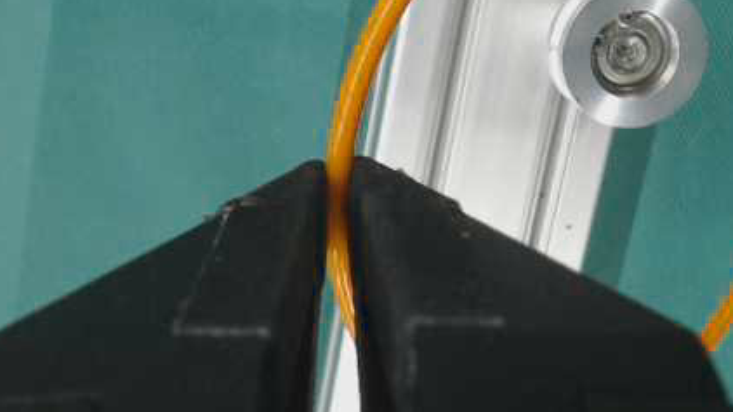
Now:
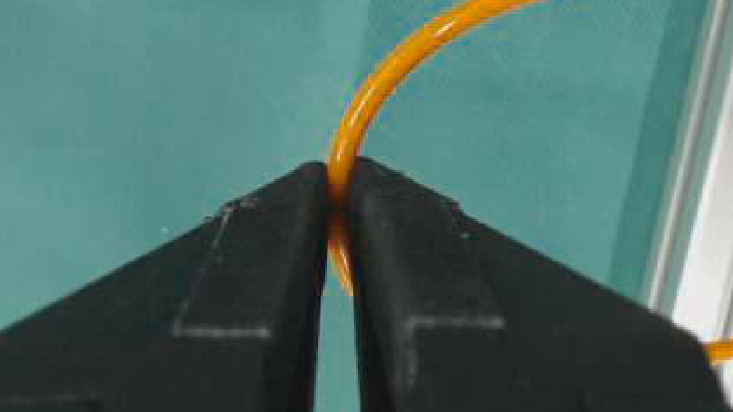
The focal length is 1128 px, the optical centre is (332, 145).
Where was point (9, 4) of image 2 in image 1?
out of view
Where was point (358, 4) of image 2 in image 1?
out of view
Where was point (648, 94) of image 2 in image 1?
[348, 14]
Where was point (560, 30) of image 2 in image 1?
out of view
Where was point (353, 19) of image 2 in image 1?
out of view
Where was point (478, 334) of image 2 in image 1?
on the gripper
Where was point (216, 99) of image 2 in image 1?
out of view
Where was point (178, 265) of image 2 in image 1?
on the gripper
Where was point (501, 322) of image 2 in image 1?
on the gripper
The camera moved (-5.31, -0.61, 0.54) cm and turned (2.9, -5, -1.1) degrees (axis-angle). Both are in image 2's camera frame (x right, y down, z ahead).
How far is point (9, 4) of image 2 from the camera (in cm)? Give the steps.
Same point in image 1: out of view, so can't triangulate
Estimated depth ~ 30.2 cm
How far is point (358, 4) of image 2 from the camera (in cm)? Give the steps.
Same point in image 1: out of view, so can't triangulate
Estimated depth ~ 29.9 cm
